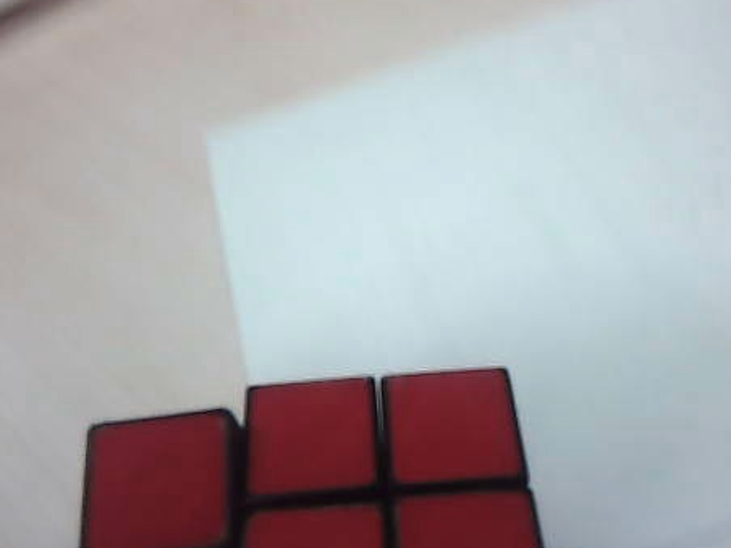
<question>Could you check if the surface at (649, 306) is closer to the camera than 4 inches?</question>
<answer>No</answer>
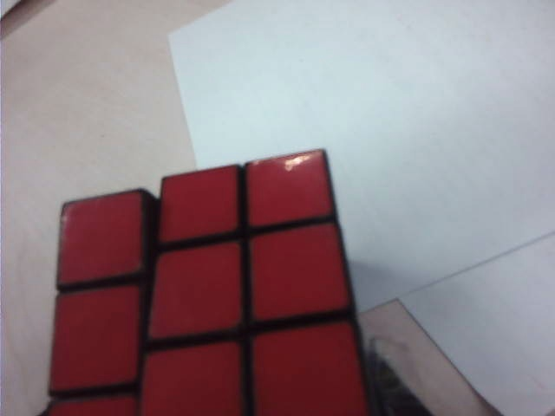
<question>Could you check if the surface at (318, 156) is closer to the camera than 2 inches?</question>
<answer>No</answer>
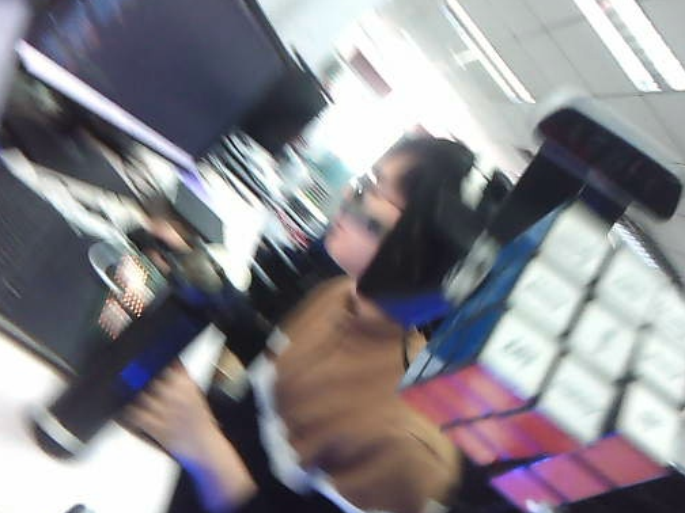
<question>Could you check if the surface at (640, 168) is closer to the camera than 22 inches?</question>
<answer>Yes</answer>
